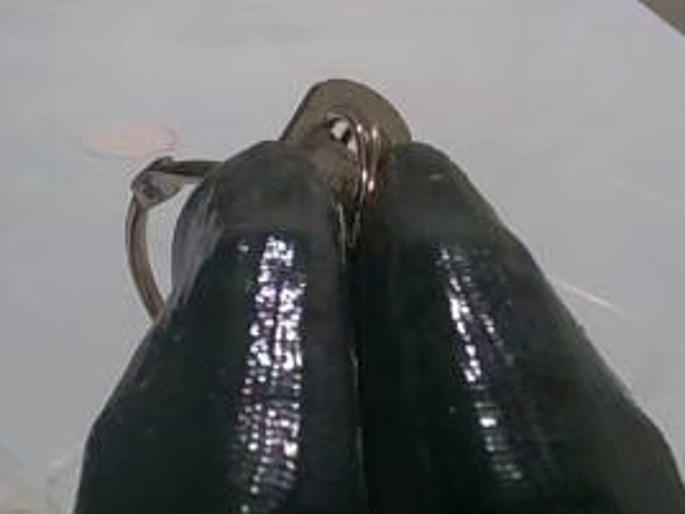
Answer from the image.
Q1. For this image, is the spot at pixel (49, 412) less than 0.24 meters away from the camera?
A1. No

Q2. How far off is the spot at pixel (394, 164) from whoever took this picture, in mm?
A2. Approx. 93 millimeters

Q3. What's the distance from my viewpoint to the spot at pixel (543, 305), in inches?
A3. Approx. 2.9 inches

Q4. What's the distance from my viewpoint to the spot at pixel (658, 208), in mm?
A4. Approx. 511 millimeters

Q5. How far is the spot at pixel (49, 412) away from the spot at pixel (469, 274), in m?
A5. Approx. 0.280 meters

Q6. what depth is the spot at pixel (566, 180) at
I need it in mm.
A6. Approx. 530 millimeters

